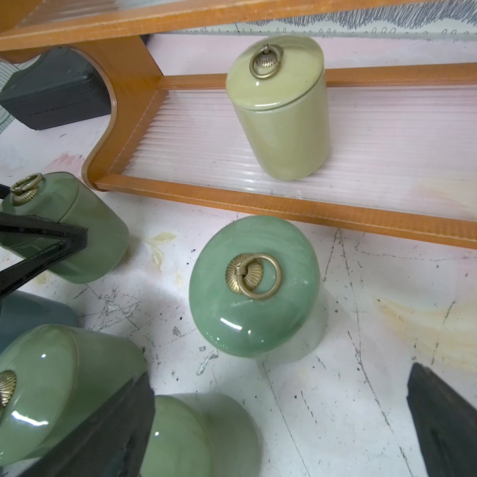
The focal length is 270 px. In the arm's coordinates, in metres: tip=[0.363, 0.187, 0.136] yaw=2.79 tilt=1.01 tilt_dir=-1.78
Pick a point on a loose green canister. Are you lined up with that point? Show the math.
Loose green canister: pixel (255, 289)
Going straight down, the gripper lands at: (315, 395)
Error right in the picture ≈ -0.019 m
Error up in the picture ≈ 0.043 m
Picture right, in the arm's axes = (cos(yaw), sin(yaw)) = (cos(2.79), sin(2.79)) = (-0.939, 0.344)
Picture up, in the arm's axes = (-sin(yaw), cos(yaw)) = (-0.344, -0.939)
Move = error right × picture right + error up × picture up = -0.019 × (-0.939, 0.344) + 0.043 × (-0.344, -0.939) = (0.003, -0.047) m
New position = tip + move = (0.363, 0.187) + (0.003, -0.047) = (0.366, 0.140) m
Length of the move = √(0.003² + (-0.047)²) = 0.047 m
Lined up (within 0.02 m)? 0.047 ≥ 0.02, so no
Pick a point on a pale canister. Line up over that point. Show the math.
Pale canister: pixel (281, 112)
Going straight down, the gripper lands at: (315, 395)
Error right in the picture ≈ -0.004 m
Error up in the picture ≈ 0.166 m
Picture right, in the arm's axes = (cos(yaw), sin(yaw)) = (cos(2.79), sin(2.79)) = (-0.939, 0.344)
Picture up, in the arm's axes = (-sin(yaw), cos(yaw)) = (-0.344, -0.939)
Move = error right × picture right + error up × picture up = -0.004 × (-0.939, 0.344) + 0.166 × (-0.344, -0.939) = (-0.053, -0.157) m
New position = tip + move = (0.363, 0.187) + (-0.053, -0.157) = (0.310, 0.030) m
Length of the move = √((-0.053)² + (-0.157)²) = 0.166 m
Lined up to begin with (within 0.02 m)? 0.166 ≥ 0.02, so no
